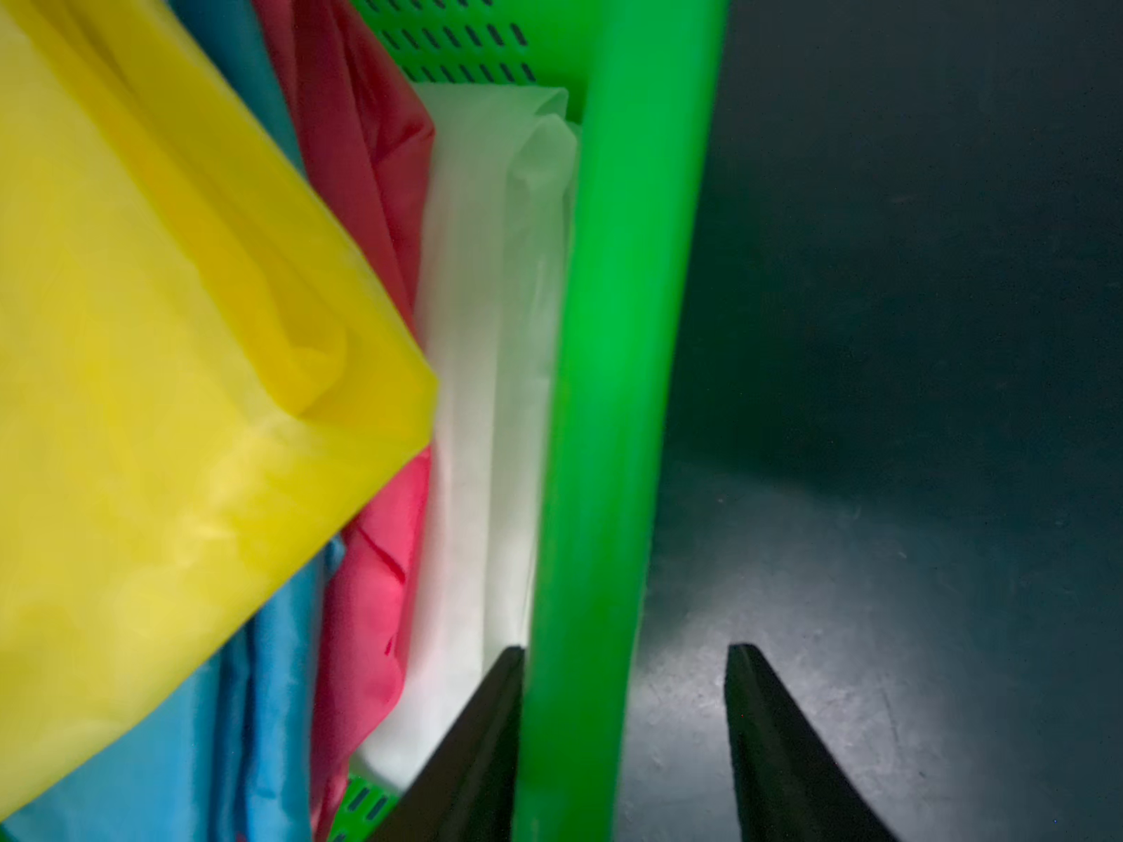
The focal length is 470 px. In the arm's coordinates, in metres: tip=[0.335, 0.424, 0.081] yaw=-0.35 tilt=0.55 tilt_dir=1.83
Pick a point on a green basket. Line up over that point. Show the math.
Green basket: at (483, 42)
Spot straight below the gripper: (633, 687)
Error right in the picture ≈ -0.046 m
Error up in the picture ≈ 0.139 m
Picture right, in the arm's axes = (cos(yaw), sin(yaw)) = (cos(-0.35), sin(-0.35)) = (0.939, -0.343)
Picture up, in the arm's axes = (-sin(yaw), cos(yaw)) = (0.343, 0.939)
Move = error right × picture right + error up × picture up = -0.046 × (0.939, -0.343) + 0.139 × (0.343, 0.939) = (0.004, 0.146) m
New position = tip + move = (0.335, 0.424) + (0.004, 0.146) = (0.339, 0.570) m
Length of the move = √(0.004² + 0.146²) = 0.146 m
Lined up before moving (within 0.02 m)? 0.146 ≥ 0.02, so no
